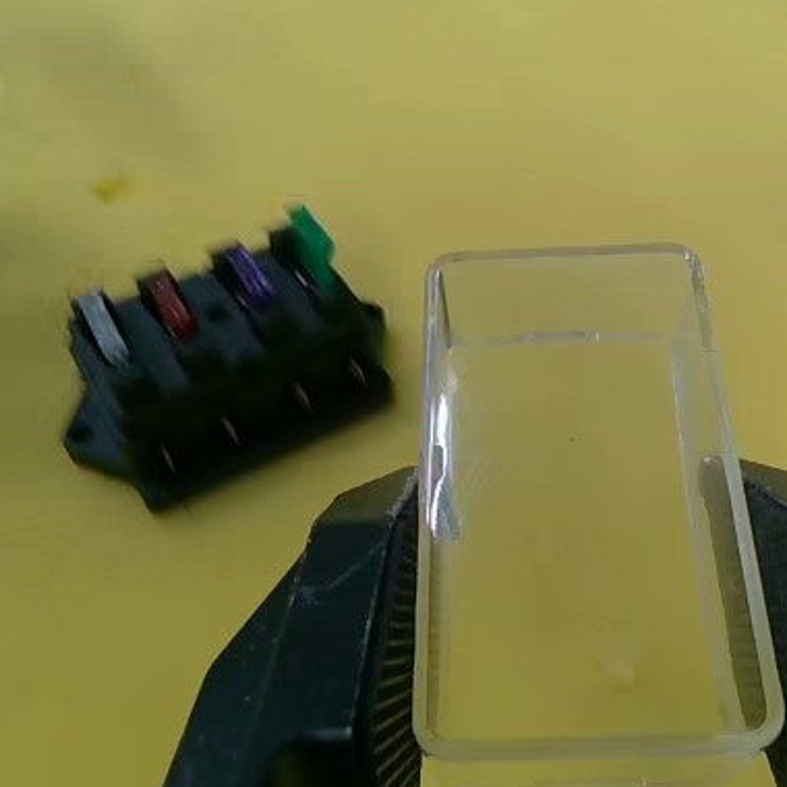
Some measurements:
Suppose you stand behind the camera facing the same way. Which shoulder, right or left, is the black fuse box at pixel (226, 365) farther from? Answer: right
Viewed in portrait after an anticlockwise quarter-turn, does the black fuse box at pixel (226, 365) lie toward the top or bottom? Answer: bottom
